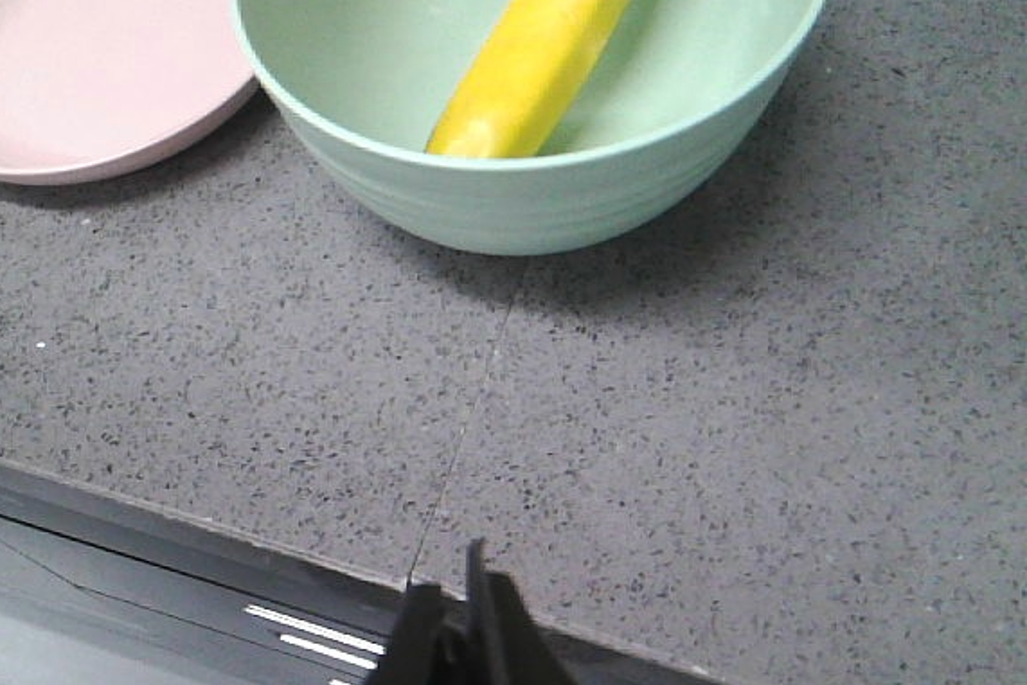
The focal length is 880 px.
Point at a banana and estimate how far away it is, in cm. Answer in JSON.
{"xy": [522, 78], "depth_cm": 32.5}
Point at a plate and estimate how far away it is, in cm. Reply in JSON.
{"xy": [56, 85], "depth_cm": 42.5}
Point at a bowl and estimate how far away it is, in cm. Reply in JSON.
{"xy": [540, 169], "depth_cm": 24.8}
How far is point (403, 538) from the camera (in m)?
0.303
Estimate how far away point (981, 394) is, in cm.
30.6
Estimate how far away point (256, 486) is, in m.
0.318
